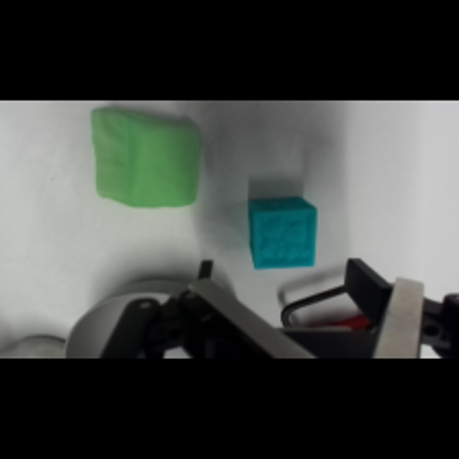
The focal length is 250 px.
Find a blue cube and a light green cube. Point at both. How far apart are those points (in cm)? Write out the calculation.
Blue cube: at (283, 232), depth ≈ 21.7 cm
Light green cube: at (142, 160), depth ≈ 20.0 cm
Offset across the image ≈ 13.1 cm
Depth offset = 21.7 − 20.0 = 1.7 cm
Total distance = √(offset across the image² + depth offset²) = √(13.1² + 1.7²) = 13.2 cm
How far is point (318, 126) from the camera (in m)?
0.23
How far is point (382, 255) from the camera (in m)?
0.27
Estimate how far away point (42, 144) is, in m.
0.23
